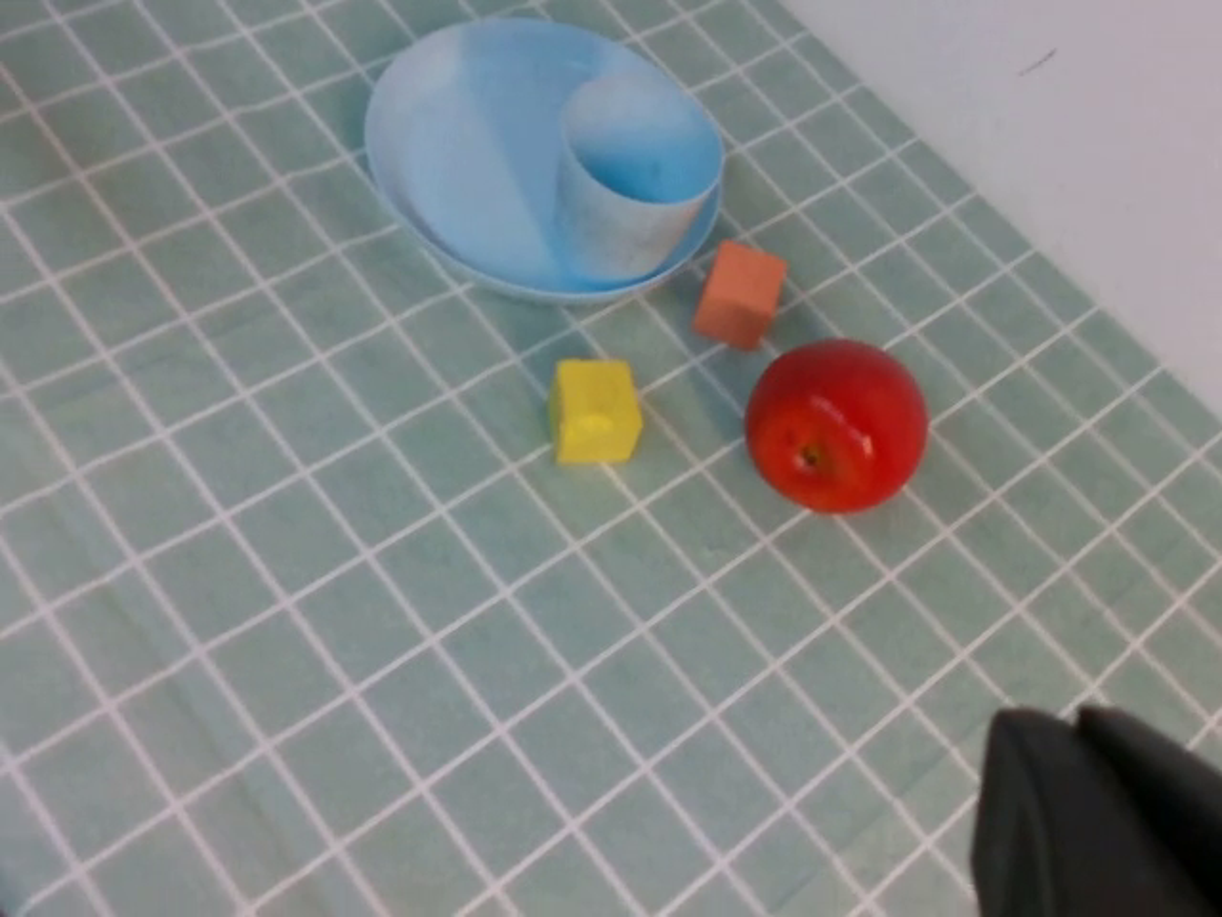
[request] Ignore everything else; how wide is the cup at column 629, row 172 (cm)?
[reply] roughly 7.8 centimetres
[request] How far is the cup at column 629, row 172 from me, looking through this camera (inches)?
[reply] roughly 23.2 inches
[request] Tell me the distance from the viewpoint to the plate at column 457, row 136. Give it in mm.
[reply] roughly 617 millimetres
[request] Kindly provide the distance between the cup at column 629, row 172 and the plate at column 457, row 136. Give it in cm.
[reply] roughly 9.8 centimetres
